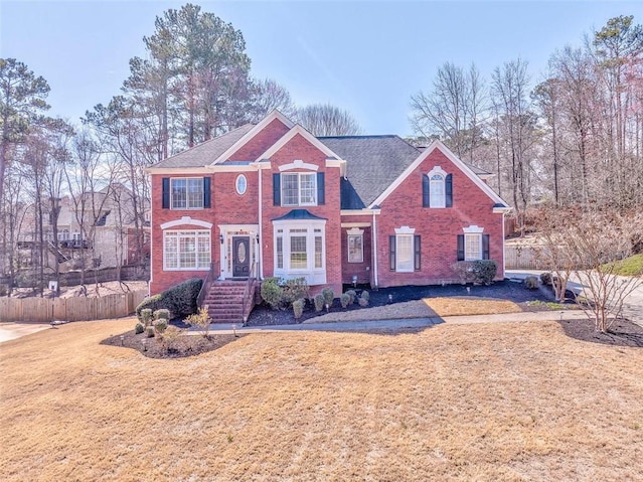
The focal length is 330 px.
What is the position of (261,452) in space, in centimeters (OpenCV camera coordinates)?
(-95, 332, 512)

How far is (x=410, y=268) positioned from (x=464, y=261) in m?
2.80

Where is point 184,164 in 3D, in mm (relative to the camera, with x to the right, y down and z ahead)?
(-7002, -3912, 16681)

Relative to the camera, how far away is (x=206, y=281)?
1451cm

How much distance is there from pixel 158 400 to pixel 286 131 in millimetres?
13836

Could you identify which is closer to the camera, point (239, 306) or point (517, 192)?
point (239, 306)

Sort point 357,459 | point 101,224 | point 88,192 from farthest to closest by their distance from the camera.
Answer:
point 101,224 > point 88,192 > point 357,459

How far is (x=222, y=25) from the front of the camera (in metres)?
28.7

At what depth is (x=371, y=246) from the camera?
17.3 metres

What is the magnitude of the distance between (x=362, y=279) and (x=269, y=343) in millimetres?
8941

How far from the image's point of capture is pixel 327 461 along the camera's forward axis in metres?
4.84

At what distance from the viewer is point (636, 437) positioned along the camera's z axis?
506 centimetres

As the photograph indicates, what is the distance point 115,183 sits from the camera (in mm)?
28179

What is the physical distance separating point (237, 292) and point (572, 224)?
41.1 feet

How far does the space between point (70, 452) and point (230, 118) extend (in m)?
28.5

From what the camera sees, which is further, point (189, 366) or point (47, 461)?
point (189, 366)

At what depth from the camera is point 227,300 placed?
13.9 meters

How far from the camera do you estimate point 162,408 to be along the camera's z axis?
6516mm

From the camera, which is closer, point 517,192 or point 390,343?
point 390,343

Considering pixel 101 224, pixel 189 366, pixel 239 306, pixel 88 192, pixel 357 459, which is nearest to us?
pixel 357 459

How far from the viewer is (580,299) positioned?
12.5 metres

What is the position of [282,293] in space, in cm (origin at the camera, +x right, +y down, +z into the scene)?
(-168, 223, 1391)

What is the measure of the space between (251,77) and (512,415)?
32.7 m
